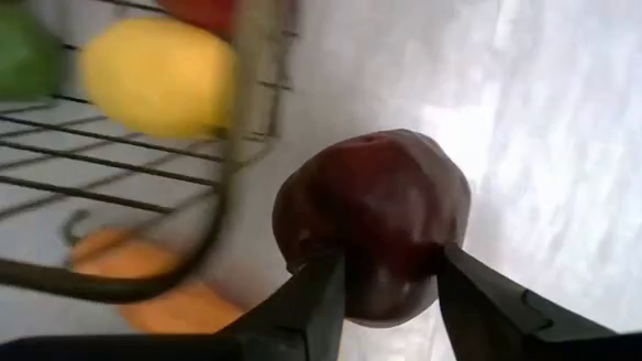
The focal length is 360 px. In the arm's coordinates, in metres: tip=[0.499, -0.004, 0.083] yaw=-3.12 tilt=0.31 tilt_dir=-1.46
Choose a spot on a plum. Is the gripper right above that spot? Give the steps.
Plum: pixel (374, 220)
Going straight down, the gripper lands at: (390, 261)
Gap right in the image: about -0.005 m
Gap up in the image: about 0.014 m
Image right, in the arm's axes = (cos(yaw), sin(yaw)) = (cos(-3.12), sin(-3.12)) = (-1.000, -0.022)
Image up, in the arm's axes = (-sin(yaw), cos(yaw)) = (0.022, -1.000)
Move = gap right * image right + gap up * image up = -0.005 * (-1.000, -0.022) + 0.014 * (0.022, -1.000) = (0.005, -0.014) m
Goal = tip + move = (0.499, -0.004) + (0.005, -0.014) = (0.504, -0.018) m
Length of the move = sqrt(0.005^2 + (-0.014)^2) = 0.015 m
Lined up (within 0.02 m)? 0.015 < 0.02, so yes
